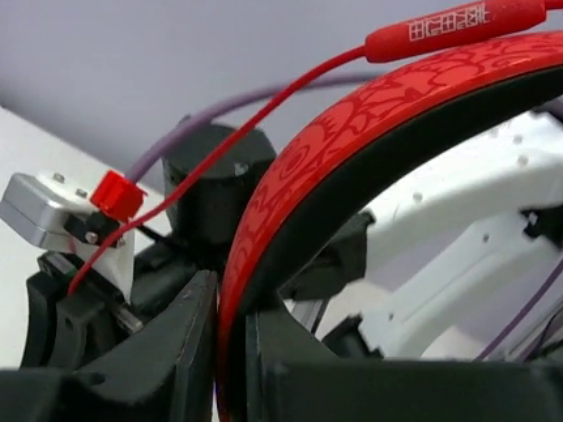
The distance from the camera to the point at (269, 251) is 10.7 centimeters.
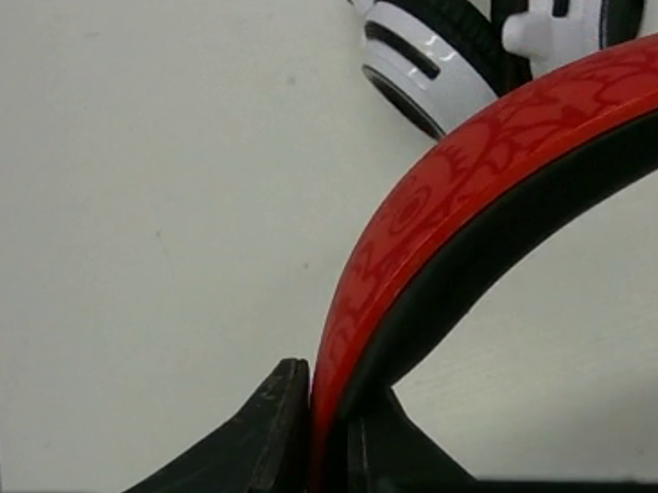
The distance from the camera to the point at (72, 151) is 56.2 centimeters.
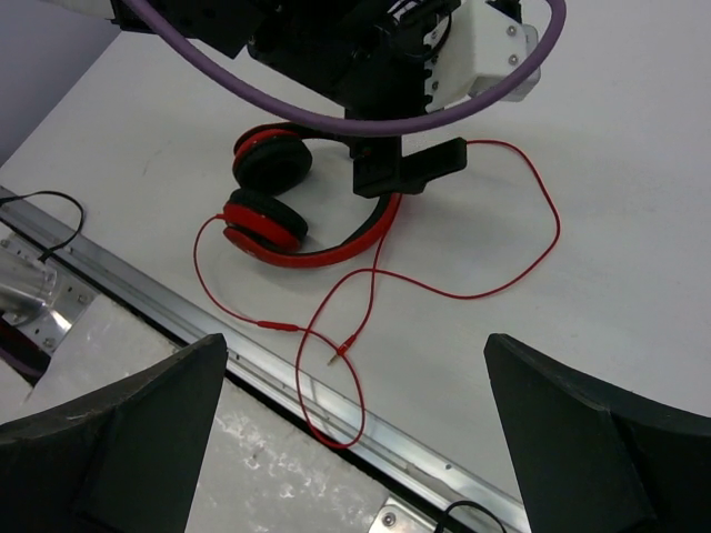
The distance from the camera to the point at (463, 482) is 36.4 centimeters.
